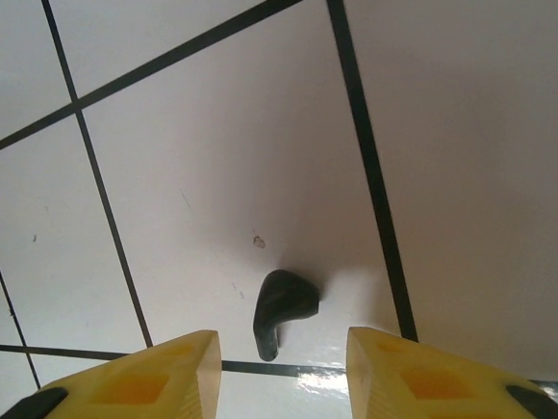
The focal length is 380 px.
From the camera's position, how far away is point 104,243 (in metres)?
0.146

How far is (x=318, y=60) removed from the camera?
91 mm

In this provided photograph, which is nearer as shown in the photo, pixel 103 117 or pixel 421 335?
pixel 421 335

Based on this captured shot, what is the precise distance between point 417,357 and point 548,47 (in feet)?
0.207

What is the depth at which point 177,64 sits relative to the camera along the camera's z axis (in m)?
0.111

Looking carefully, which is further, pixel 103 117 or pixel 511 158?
pixel 103 117

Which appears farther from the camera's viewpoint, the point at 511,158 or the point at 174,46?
the point at 174,46

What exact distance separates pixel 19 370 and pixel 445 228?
234mm

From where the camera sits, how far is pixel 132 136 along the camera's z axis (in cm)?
12.6

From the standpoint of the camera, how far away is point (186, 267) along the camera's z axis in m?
0.128

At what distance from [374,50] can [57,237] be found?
0.481ft

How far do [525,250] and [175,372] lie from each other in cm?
7.4

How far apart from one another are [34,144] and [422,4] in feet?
0.496

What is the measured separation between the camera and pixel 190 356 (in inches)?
2.93

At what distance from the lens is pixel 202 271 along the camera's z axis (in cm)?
12.5

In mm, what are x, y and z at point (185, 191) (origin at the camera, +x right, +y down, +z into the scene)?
(-30, -6, 120)

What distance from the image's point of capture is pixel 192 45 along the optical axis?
10.7 cm

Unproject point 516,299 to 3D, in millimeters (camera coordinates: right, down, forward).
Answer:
(52, 19, 83)

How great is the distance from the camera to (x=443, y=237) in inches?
3.42

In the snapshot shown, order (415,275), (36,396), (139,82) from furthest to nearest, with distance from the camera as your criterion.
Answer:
(139,82) > (415,275) > (36,396)

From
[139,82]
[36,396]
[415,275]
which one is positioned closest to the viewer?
[36,396]

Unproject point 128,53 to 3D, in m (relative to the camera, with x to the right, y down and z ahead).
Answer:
(-0.048, -0.049, 0.118)
